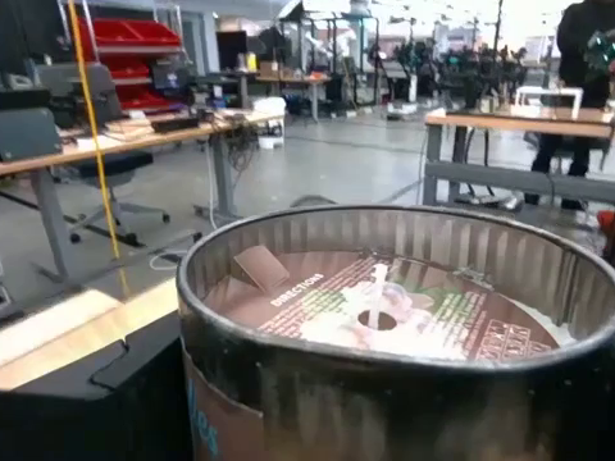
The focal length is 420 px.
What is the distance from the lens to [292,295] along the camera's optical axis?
4.20 inches

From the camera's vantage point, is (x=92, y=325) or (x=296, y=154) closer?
(x=92, y=325)

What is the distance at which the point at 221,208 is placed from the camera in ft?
10.295

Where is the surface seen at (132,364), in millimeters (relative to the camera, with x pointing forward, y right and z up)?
(66, -27, -21)

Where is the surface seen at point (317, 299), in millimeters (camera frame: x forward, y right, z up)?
(105, 3, -17)

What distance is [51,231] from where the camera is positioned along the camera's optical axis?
2193mm

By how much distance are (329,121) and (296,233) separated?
6.379 metres

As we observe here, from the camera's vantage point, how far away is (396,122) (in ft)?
20.030

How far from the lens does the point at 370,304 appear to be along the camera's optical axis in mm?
102

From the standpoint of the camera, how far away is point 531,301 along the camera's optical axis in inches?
3.77

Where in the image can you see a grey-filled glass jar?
(401, 319)

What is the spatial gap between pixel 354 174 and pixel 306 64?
2.436 metres

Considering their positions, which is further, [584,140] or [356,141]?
[356,141]

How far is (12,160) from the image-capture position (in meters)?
1.716

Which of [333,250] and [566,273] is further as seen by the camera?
[333,250]

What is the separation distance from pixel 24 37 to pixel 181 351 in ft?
15.569

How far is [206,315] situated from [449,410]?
0.123 ft

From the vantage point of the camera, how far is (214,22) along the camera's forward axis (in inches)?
198.91
